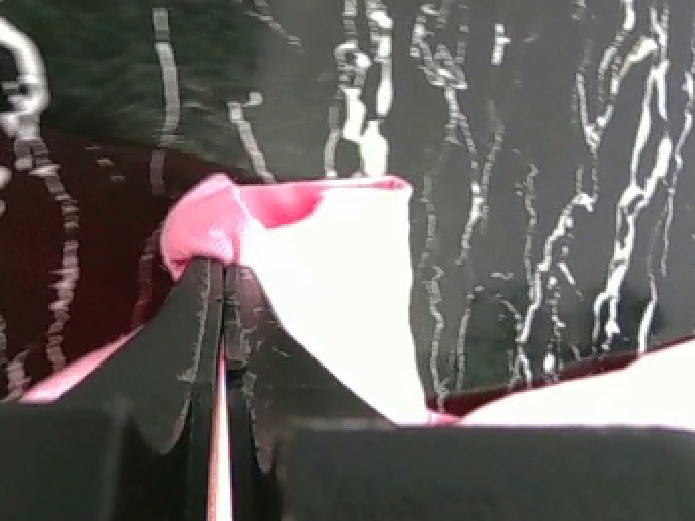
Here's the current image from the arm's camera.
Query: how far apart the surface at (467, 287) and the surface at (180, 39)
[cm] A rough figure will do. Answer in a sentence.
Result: My estimate is 18 cm.
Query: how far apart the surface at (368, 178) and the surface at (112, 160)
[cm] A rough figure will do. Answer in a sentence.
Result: My estimate is 10 cm.
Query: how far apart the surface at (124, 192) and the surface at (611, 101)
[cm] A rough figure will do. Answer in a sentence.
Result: My estimate is 26 cm.
